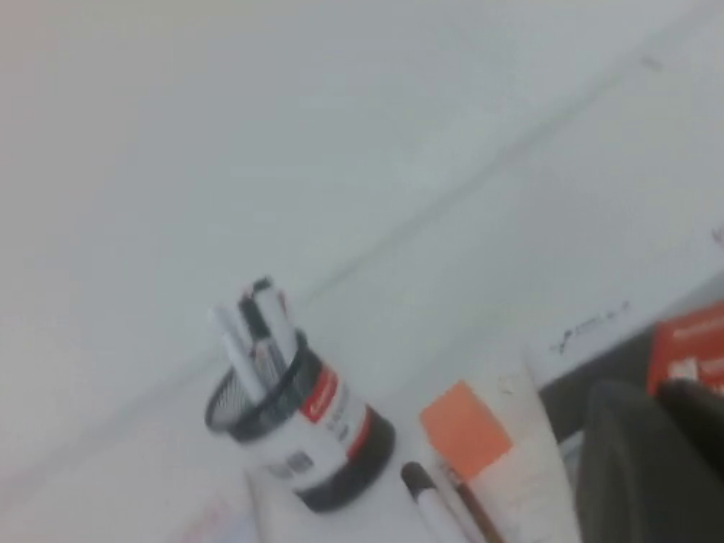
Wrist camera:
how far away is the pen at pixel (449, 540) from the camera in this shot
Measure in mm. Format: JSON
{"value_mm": 466}
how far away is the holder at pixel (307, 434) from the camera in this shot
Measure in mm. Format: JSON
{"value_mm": 563}
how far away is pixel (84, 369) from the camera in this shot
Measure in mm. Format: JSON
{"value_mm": 949}
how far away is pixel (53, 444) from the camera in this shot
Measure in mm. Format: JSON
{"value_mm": 997}
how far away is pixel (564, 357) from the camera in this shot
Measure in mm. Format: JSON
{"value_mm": 518}
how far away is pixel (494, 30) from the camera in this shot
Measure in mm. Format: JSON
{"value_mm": 781}
